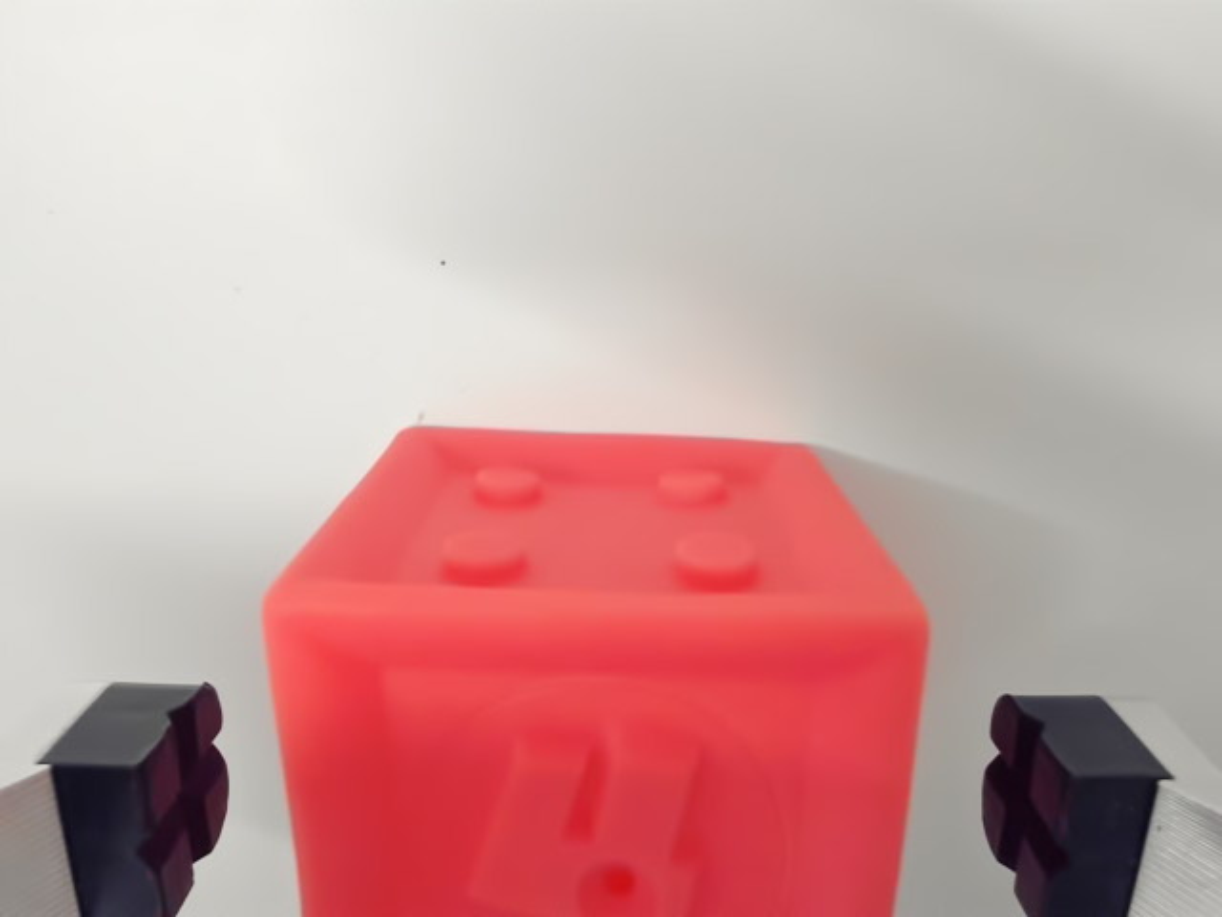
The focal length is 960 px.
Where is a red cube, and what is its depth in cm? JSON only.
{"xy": [596, 677], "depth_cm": 8.3}
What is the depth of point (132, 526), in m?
0.130
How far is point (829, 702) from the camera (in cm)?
8.3
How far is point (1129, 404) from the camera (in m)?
0.125
